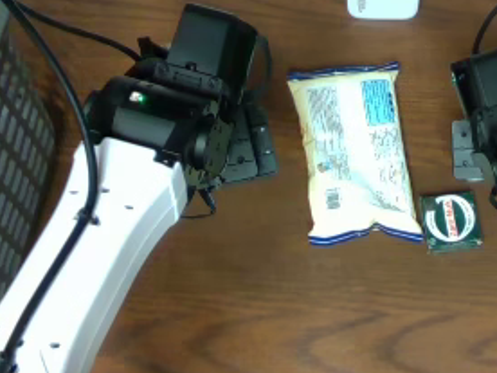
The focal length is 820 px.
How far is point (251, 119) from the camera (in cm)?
74.1
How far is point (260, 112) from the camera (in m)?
0.742
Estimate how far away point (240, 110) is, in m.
0.713
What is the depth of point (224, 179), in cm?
71.1
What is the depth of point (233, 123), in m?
0.712
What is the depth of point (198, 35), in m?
0.587
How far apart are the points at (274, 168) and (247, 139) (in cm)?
4.0
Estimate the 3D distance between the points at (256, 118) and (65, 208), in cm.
28.2
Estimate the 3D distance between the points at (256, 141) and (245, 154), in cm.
2.6
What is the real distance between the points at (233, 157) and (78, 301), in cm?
28.2
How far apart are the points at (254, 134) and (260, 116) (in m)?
0.019
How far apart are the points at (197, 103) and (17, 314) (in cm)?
17.5
